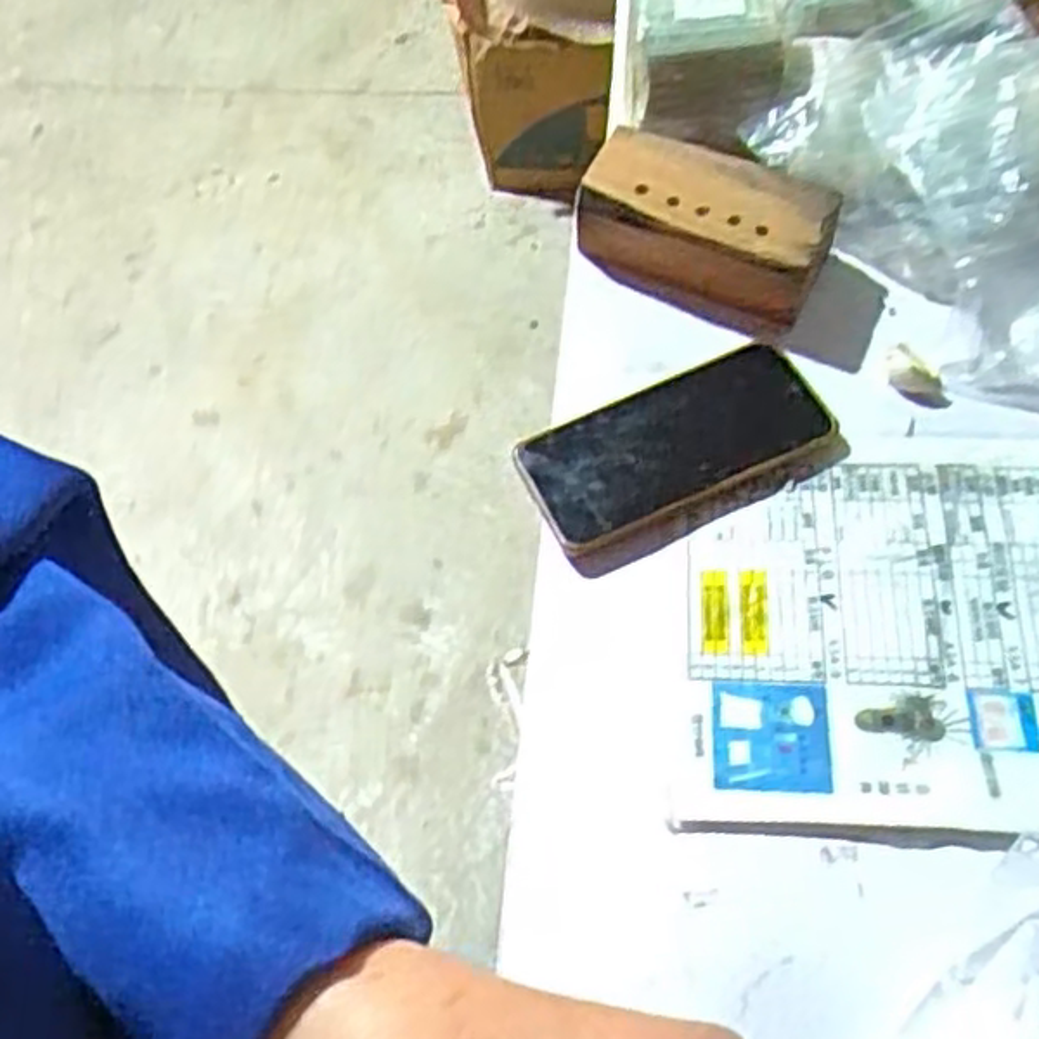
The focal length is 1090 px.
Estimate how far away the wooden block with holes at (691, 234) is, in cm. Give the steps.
Edges: (581, 179), (820, 270)
Actual size across the view ≈ 14.9 cm
Size in the image = √((820 − 581)² + (270 − 179)²) = 256 px
Distance = focal length × actual size / size in the image = 1090 × 14.9 / 256 = 63.4 cm
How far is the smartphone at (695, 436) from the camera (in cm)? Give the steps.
Edges: (538, 507), (807, 382)
Actual size across the view ≈ 15.9 cm
Size in the image = √((807 − 538)² + (507 − 382)²) = 297 px
Distance = focal length × actual size / size in the image = 1090 × 15.9 / 297 = 58.4 cm
